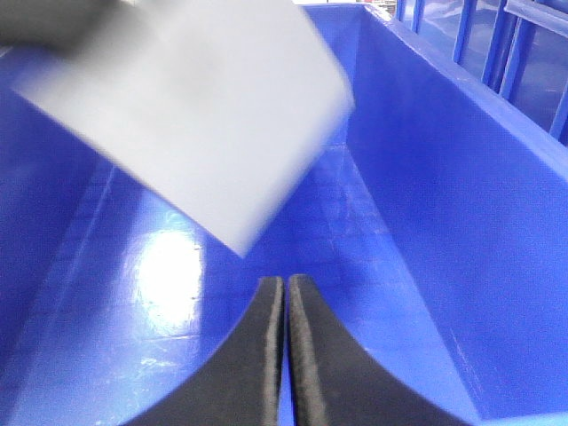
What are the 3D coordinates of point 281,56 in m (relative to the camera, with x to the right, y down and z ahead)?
(-0.001, -0.064, 0.197)

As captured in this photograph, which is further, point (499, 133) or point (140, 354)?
point (140, 354)

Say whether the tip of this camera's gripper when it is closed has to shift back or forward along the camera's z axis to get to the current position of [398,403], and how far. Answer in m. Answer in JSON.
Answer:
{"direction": "back", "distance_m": 0.057}

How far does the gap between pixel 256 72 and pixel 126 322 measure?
23.4 cm

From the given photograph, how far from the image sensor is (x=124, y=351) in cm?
31.5

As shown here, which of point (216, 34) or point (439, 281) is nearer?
point (216, 34)

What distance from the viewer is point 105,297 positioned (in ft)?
1.18

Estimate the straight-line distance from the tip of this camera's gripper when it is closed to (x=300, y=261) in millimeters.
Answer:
271

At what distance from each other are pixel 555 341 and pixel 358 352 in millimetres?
174

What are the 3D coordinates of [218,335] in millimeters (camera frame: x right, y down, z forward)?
(-48, 99, 325)

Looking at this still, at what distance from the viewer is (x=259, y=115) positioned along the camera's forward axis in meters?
0.20

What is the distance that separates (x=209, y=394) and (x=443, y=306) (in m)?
0.28

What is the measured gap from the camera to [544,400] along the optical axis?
0.22 metres

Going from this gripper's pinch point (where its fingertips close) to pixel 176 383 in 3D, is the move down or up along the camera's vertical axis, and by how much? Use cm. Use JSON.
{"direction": "down", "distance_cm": 9.1}

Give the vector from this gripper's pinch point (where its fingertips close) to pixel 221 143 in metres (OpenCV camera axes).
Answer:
(-0.027, -0.054, 0.066)

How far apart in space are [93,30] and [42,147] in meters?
0.26

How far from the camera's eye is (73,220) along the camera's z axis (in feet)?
1.46

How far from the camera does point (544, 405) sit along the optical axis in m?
0.22

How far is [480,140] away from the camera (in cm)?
26.1

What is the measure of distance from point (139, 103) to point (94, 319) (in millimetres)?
223

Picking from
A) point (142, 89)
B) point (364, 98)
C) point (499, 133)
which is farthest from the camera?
point (364, 98)

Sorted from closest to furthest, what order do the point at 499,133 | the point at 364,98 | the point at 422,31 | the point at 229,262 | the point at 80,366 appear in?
the point at 499,133 < the point at 80,366 < the point at 229,262 < the point at 364,98 < the point at 422,31

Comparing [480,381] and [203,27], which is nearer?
[203,27]

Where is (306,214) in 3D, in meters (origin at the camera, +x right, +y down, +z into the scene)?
(0.023, 0.015, 0.446)

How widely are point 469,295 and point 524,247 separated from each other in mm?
68

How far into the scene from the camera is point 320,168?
0.52m

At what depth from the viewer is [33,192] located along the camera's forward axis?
0.38 meters
